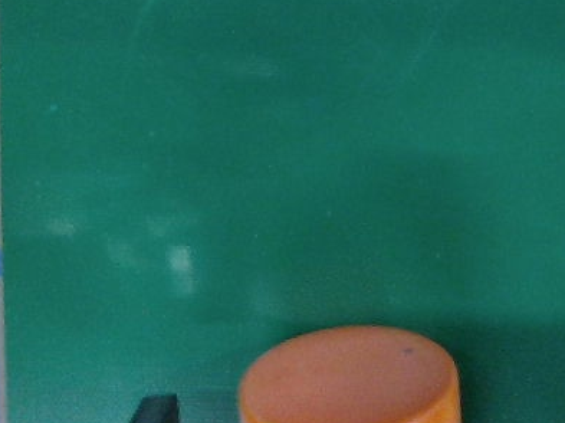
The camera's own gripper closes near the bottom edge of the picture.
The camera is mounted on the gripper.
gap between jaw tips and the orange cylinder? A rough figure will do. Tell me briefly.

Distance is 3 centimetres.

